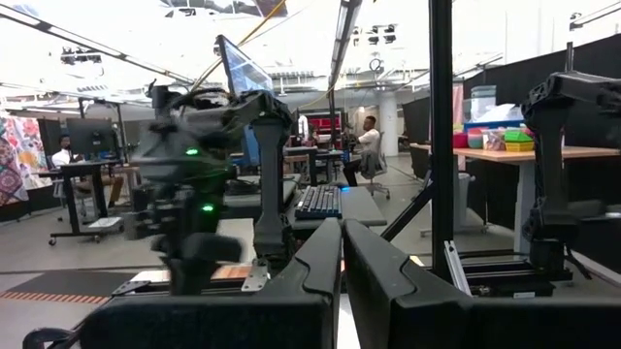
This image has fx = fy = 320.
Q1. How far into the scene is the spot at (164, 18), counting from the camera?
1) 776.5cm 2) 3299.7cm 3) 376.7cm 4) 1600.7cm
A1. 3) 376.7cm

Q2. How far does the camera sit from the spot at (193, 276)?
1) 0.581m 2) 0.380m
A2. 2) 0.380m

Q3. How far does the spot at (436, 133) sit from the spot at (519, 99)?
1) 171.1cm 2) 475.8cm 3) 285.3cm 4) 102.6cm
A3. 3) 285.3cm

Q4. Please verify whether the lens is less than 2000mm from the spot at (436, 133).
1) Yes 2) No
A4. 1) Yes

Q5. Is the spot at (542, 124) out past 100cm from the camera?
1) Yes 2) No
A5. 2) No

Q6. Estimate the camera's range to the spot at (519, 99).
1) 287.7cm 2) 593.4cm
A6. 1) 287.7cm

